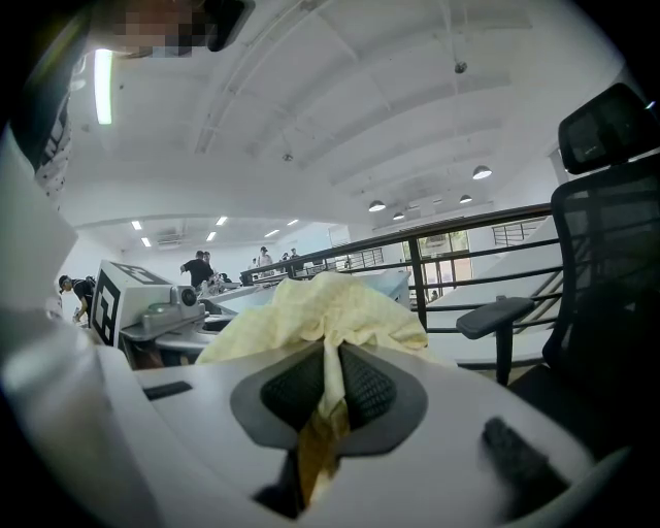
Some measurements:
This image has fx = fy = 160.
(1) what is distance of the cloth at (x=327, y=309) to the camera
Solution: Around 11.7 cm.
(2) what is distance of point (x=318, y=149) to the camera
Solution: Around 328.4 cm.
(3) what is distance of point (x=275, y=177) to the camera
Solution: Around 339.7 cm.
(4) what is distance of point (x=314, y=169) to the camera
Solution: Around 407.9 cm.
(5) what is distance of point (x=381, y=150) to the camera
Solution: Around 359.3 cm.
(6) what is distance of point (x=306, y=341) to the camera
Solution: Around 10.3 cm.
